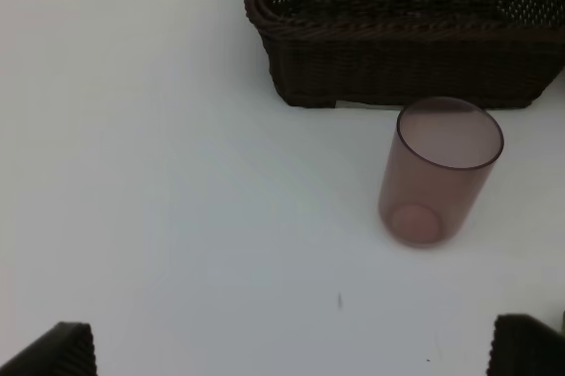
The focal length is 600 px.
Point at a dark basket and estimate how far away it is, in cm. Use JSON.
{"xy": [360, 25], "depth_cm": 45.7}
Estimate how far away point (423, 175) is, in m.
0.38
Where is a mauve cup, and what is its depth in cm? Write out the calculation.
Pixel: (448, 142)
Edges: (394, 236), (467, 102)
Size in the image = √((467 - 394)² + (236 - 102)²) = 153 px
Real size ≈ 10.6 cm
Distance = focal length × real size / size in the image = 600 × 10.6 / 153 = 41.6 cm
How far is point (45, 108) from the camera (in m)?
0.52
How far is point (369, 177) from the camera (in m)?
0.49
